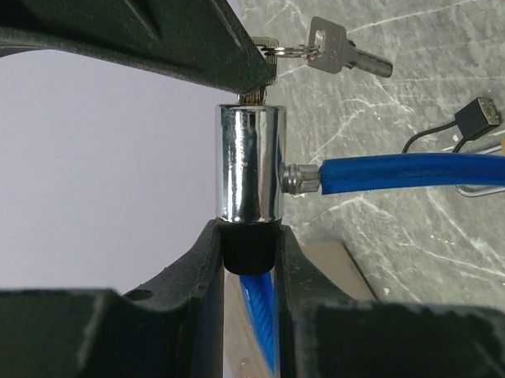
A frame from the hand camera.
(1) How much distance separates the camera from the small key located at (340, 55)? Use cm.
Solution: 12.9 cm
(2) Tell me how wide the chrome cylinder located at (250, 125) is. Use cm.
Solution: 2.2 cm
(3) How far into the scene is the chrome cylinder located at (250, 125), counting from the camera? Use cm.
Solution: 11.0 cm
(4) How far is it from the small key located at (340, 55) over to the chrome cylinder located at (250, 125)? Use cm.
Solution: 4.7 cm
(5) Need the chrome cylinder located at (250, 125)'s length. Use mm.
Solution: 38 mm
